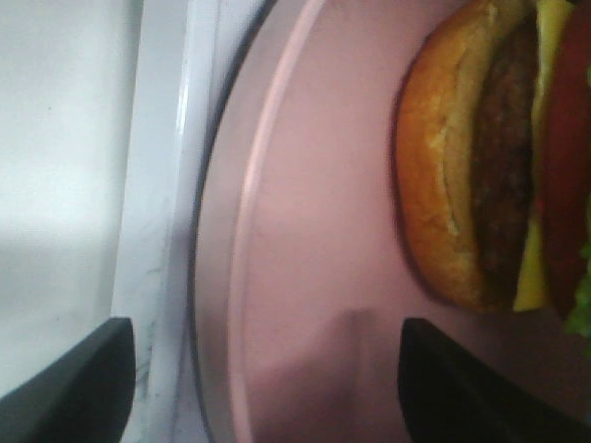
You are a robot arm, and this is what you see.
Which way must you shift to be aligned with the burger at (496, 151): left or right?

right

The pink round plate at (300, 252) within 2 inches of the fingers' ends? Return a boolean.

True

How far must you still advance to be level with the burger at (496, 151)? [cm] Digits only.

2.7

